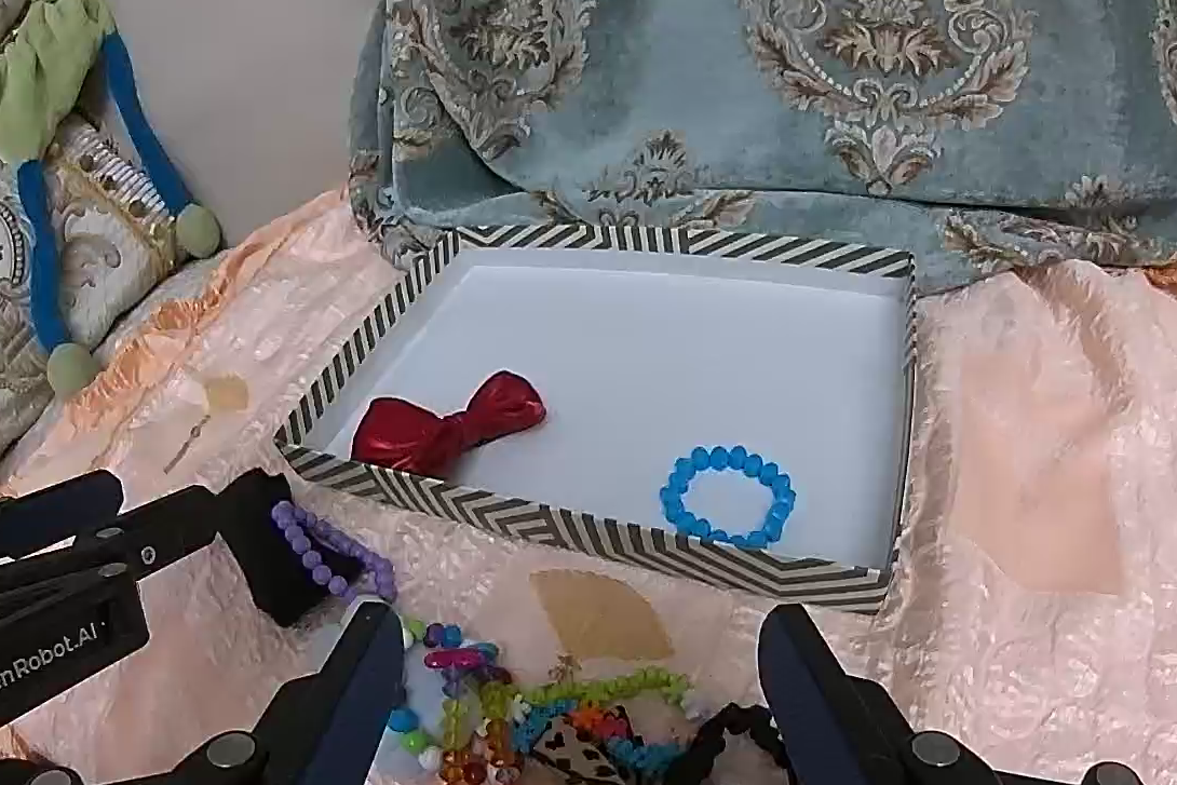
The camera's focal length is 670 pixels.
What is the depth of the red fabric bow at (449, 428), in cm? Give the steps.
Physical size ≈ 11.0 cm
Endpoints: (352, 450), (545, 408)
Size in the image = √((545 - 352)² + (450 - 408)²) = 198 px
Distance from the camera = focal length × physical size / size in the image = 670 × 11.0 / 198 = 37.2 cm
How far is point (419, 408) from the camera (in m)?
0.370
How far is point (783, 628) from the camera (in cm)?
10.2
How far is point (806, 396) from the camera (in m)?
0.342
